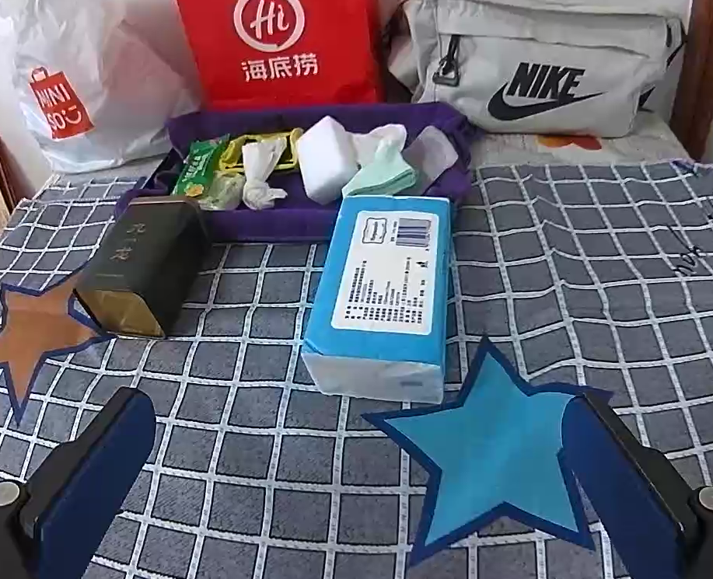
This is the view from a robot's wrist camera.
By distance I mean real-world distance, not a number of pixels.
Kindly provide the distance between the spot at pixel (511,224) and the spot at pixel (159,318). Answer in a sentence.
I'd say 32.4cm.
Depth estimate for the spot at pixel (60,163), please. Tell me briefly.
Roughly 58.4cm from the viewpoint.
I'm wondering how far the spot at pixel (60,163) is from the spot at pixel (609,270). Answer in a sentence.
It's about 70.4cm.
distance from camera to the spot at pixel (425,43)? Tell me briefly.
About 50.7cm.
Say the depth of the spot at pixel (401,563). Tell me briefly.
Close to 25.0cm.
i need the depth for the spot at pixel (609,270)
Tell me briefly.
Close to 37.7cm.
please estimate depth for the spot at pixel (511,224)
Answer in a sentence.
I'd estimate 43.1cm.
